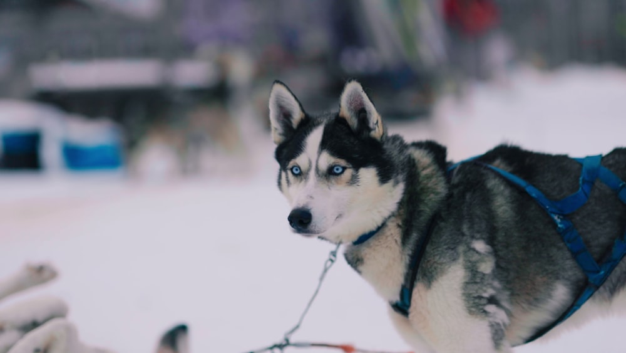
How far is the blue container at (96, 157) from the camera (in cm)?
1084.0
